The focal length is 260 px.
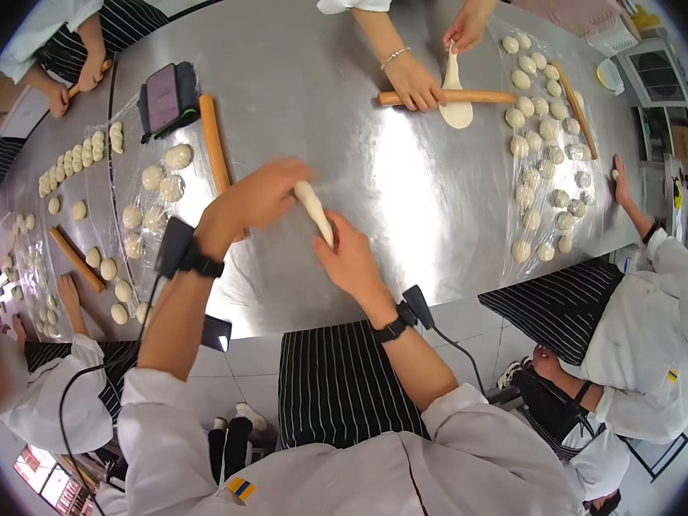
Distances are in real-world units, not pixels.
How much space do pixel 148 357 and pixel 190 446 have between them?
0.12 meters

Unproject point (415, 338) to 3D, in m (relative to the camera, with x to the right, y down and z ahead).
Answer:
(0.110, 0.124, 0.386)

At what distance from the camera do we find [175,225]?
256 mm

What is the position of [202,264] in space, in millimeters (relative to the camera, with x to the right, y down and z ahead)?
(-169, 7, 283)

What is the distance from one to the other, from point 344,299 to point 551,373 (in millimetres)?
764

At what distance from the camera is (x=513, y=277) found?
53.5cm

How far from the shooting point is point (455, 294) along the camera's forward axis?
544 mm

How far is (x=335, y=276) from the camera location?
1.300ft

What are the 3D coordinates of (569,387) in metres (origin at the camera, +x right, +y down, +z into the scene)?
(0.733, 0.419, 0.539)

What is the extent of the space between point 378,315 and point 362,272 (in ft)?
0.23

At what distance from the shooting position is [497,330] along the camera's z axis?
1.58 metres

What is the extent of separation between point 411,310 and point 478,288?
259 millimetres

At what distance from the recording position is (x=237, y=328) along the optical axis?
56.8 cm

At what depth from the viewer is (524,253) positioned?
20.09 inches

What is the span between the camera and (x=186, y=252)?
261 mm

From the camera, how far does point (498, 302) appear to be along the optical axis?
924 millimetres
